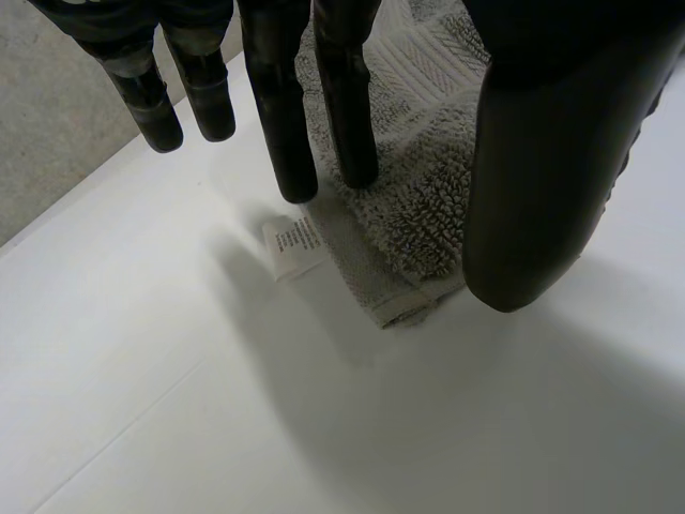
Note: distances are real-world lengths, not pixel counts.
[request] how far between pixel <64, 90> and pixel <36, 86>
[reply] 2.9 cm.
[request] Depth of pixel <36, 86> from the viewer?
[reply] 52.6 cm.
[request] Depth estimate for pixel <58, 93>, please.
[reply] 53.9 cm.
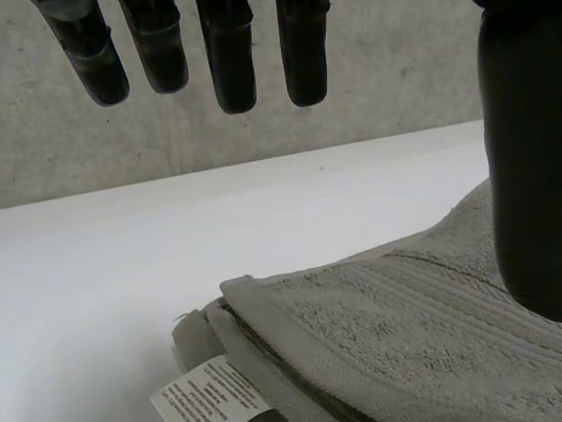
[request] how far between pixel <402, 55> and pixel <228, 118>
[reply] 33.2 cm.
[request] Depth of pixel <402, 55> from the viewer?
[reply] 81.4 cm.
[request] Depth estimate for pixel <178, 165>, please.
[reply] 69.4 cm.
